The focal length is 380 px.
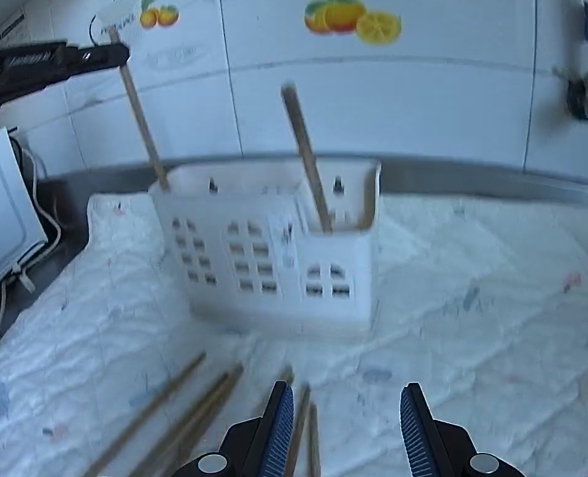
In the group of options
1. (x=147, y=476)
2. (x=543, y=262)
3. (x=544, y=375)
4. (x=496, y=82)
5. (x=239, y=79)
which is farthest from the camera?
(x=239, y=79)

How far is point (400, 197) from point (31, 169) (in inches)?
27.49

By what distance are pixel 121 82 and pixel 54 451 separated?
46.9 cm

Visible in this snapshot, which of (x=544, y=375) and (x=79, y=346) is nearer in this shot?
(x=544, y=375)

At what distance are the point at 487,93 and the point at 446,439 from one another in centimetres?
35.5

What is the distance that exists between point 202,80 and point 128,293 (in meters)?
0.28

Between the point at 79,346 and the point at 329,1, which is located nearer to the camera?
the point at 329,1

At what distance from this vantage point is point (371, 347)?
0.32m

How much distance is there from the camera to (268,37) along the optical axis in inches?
15.09

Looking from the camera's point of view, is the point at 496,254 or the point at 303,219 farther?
the point at 496,254

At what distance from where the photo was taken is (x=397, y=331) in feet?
1.08

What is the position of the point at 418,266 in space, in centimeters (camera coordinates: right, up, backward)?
(13.6, -2.9, -40.1)

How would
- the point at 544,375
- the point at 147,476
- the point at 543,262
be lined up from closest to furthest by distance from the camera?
the point at 147,476 < the point at 544,375 < the point at 543,262

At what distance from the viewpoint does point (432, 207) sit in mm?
377

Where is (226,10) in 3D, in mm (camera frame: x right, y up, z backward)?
(-85, 267, -380)

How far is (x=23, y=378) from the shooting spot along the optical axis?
336 millimetres

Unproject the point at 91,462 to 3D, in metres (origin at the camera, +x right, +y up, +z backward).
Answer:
(-0.178, -0.175, -0.243)

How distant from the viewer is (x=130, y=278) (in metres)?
0.47

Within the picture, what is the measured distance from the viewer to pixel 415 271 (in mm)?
396

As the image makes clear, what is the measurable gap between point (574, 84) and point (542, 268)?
203 mm

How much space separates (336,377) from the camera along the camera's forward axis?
0.963 feet

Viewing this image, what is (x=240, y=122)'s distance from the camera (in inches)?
17.81

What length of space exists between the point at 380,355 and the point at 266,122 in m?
0.29
